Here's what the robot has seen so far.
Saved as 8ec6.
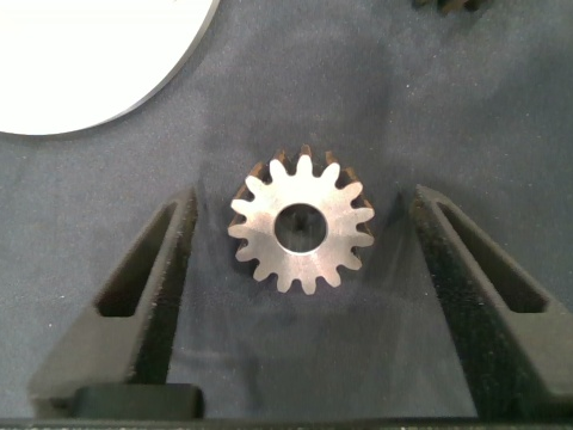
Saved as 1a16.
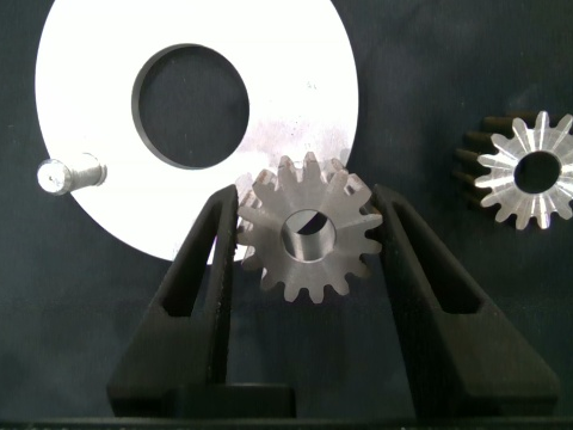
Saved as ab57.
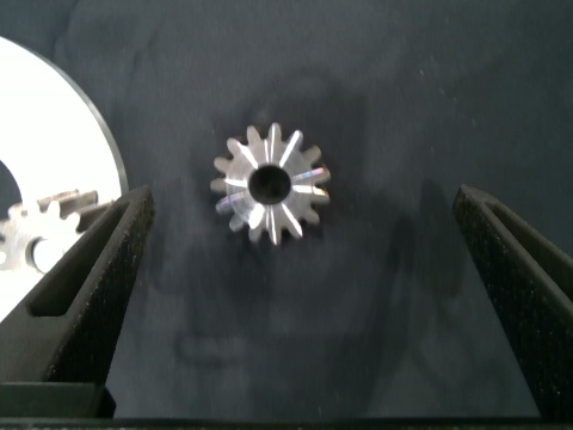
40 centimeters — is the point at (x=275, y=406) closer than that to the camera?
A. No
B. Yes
B
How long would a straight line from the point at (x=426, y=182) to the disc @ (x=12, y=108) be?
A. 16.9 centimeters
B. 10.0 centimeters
A
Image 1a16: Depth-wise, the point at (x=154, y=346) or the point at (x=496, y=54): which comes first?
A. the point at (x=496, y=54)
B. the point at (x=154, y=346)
B
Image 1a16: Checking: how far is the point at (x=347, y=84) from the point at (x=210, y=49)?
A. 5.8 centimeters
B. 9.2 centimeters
A
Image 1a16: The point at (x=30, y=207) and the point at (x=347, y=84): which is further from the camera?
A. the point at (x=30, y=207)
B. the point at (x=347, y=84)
A
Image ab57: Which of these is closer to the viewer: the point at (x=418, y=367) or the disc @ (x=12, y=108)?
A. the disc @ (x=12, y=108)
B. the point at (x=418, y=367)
A
